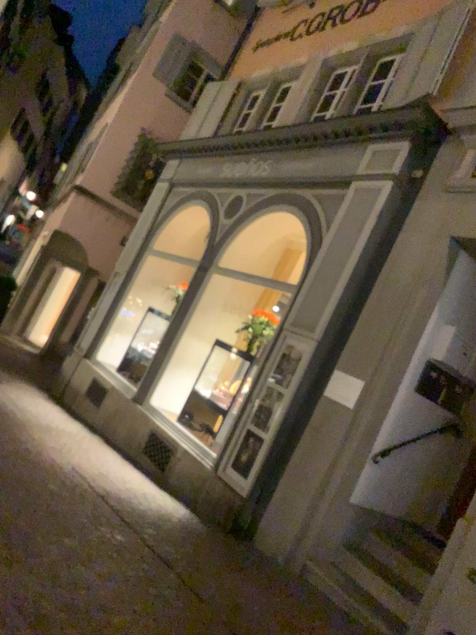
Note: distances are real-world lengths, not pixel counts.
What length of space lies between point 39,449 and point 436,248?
3995 mm

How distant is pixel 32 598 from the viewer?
2.44 metres

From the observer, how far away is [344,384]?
15.5 feet

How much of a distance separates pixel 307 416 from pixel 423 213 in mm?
2130

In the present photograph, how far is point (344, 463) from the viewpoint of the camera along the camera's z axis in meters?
4.49

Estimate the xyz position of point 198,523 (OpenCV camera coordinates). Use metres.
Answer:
(-0.36, 1.97, 4.95)

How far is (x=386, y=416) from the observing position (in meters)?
4.63

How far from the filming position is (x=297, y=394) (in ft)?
16.3

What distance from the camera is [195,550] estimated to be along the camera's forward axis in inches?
160

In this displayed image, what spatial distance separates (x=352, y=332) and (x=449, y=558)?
2078 millimetres

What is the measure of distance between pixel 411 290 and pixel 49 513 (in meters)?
3.34

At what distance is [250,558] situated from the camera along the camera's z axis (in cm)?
447

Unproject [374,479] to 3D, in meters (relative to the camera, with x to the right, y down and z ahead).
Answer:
(1.21, 1.48, 4.71)

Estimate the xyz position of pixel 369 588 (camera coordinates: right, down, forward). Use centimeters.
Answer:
(102, 214, 412)

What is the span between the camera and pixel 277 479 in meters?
4.92

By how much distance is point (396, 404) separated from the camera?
15.4 ft
